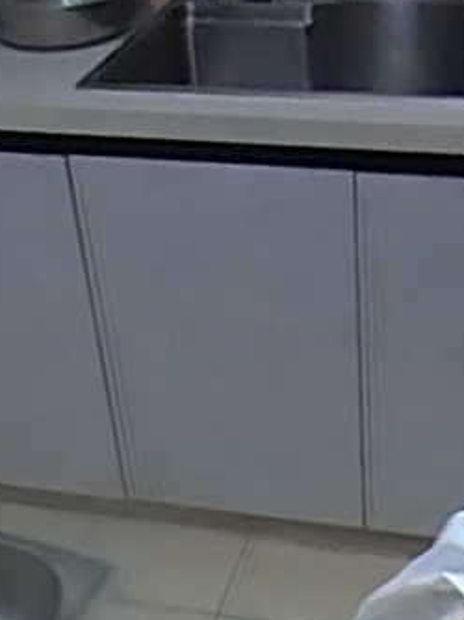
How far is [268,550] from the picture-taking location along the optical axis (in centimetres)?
183.9

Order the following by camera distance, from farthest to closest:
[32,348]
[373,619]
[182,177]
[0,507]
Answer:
[0,507] → [32,348] → [182,177] → [373,619]

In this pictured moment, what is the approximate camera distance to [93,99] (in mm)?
1516

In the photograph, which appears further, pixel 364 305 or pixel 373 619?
pixel 364 305

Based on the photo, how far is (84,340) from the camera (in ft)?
5.729

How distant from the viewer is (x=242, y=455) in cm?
179.9

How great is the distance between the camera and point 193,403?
5.817 ft

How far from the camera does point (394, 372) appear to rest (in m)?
1.670

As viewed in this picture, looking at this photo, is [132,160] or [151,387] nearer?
[132,160]

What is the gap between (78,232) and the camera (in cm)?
160.8

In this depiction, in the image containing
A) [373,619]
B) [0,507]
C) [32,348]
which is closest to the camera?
[373,619]

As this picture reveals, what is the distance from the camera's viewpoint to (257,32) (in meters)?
1.890

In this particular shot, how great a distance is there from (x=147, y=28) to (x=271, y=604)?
0.938 meters

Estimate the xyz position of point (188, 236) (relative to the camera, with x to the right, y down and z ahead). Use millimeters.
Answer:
(-61, -103, 1582)

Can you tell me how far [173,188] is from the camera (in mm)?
1544

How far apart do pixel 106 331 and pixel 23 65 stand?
431 mm

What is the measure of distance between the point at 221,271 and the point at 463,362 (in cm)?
39.6

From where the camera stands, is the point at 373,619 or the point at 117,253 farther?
the point at 117,253

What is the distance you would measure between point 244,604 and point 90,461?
0.347m

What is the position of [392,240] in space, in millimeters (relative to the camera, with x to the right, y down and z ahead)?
(221, -96, 1517)

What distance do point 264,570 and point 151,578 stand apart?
18.4 centimetres

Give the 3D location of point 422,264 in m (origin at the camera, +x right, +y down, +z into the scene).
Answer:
(0.268, -0.064, 1.549)

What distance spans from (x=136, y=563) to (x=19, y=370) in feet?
1.212
